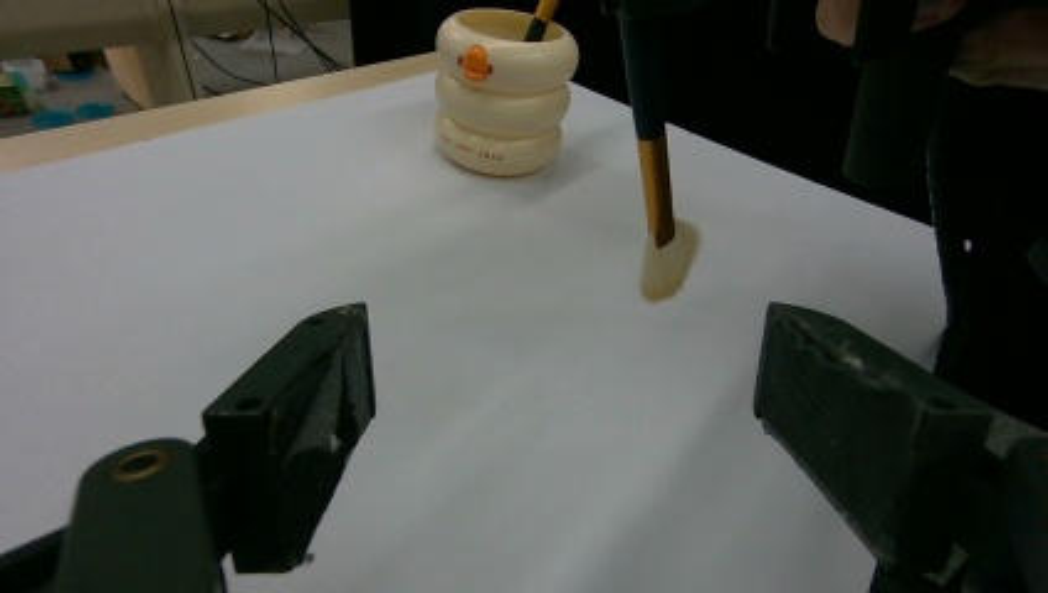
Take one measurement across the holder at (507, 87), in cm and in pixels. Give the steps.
Physical size ≈ 9.6 cm
Opposite edges: (436, 88), (567, 88)
Size in pixels = 567 - 436 = 131 px
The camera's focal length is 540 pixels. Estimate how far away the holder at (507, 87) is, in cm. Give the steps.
Depth = focal length * physical size / size in pixels = 540 * 9.6 / 131 = 39.6 cm
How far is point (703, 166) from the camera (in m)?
0.484
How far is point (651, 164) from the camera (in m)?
0.140
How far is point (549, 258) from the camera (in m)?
0.350
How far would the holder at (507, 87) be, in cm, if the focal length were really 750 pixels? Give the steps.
Depth = focal length * physical size / size in pixels = 750 * 9.6 / 131 = 55.0 cm
